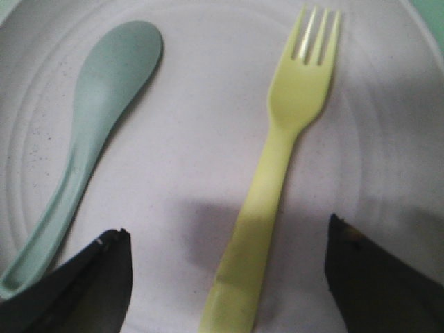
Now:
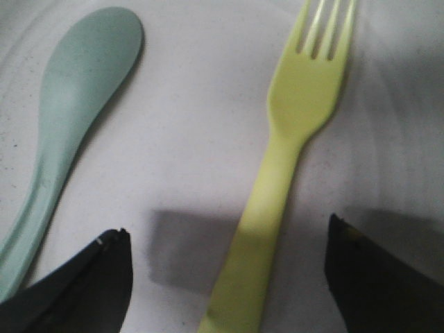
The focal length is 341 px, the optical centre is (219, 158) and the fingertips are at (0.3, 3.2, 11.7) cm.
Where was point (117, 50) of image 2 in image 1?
[141, 56]
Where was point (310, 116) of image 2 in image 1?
[303, 112]
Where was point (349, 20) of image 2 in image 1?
[335, 31]
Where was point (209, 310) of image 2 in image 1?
[218, 276]
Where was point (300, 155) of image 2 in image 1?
[295, 144]
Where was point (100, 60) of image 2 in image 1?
[126, 65]
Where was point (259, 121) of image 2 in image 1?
[261, 116]
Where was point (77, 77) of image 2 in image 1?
[107, 79]
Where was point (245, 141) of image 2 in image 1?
[248, 133]
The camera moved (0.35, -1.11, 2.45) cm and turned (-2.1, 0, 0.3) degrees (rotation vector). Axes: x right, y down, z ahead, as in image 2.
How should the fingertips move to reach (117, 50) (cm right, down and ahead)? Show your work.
Same point in image 1: (141, 56)
Lens distortion: small
Corrected for the turn = (141, 56) rotated by (2.1, 0, -0.3) degrees = (140, 43)
Disparity in x = 140 - 117 = 23 px
Pixels from centre = 140 - 219 = -79 px
Depth = (focal length * move right - pixels from centre * move ahead) / disparity = (341 * 0.35 - (-79) * 2.45) / 23 = (119.35 - (-193.55)) / 23 = 312.9 / 23 = 13.6 cm
Right of the camera = (x - centre x) * depth / focal length = (117 - 219) * 13.6 / 341 = -4.1 cm
Down from the camera = (y - centre y) * depth / focal length = (50 - 158) * 13.6 / 341 = -4.3 cm
From the fingertips = (right, down, depth) - fingertips = (-4.1, -4.3, 13.6) - (0.3, 3.2, 11.7) = (-4.4, -7.5, 1.9) cm
Between the fingers? no
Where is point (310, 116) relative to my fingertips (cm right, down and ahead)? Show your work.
Same point in image 1: (303, 112)
Lens distortion: small
Corrected for the turn = (303, 112) rotated by (2.1, 0, -0.3) degrees = (303, 99)
Disparity in y = 99 - 116 = -17 px
Pixels from centre = 99 - 158 = -59 px
Depth = (focal length * move down - pixels from centre * move ahead) / disparity = (341 * (-1.11) - (-59) * 2.45) / (-17) = (-378.51 - (-144.55)) / (-17) = -233.96 / (-17) = 13.8 cm
Right of the camera = (x - centre x) * depth / focal length = (310 - 219) * 13.8 / 341 = 3.7 cm
Down from the camera = (y - centre y) * depth / focal length = (116 - 158) * 13.8 / 341 = -1.7 cm
From the fingertips = (right, down, depth) - fingertips = (3.7, -1.7, 13.8) - (0.3, 3.2, 11.7) = (3.4, -4.9, 2.1) cm
Between the fingers? no
